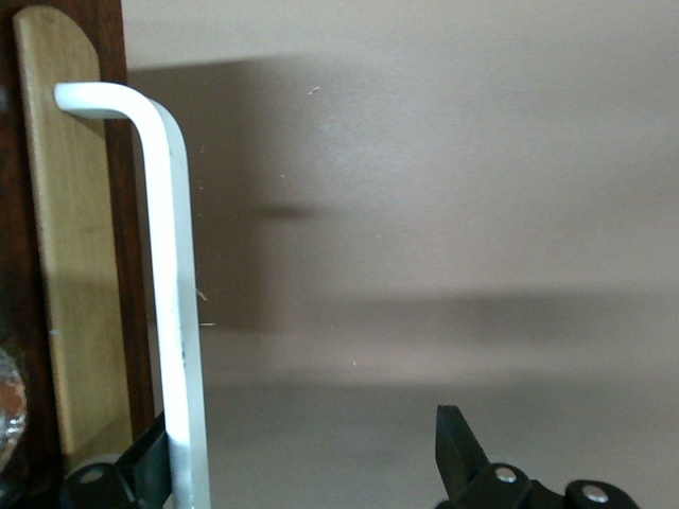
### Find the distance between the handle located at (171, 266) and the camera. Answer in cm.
It's about 11.4 centimetres away.

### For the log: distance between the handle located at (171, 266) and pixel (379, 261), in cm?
They're about 16.4 centimetres apart.

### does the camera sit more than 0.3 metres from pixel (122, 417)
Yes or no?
no

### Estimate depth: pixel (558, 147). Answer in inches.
I'd say 9.4 inches.

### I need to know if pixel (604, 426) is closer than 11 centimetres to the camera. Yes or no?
no

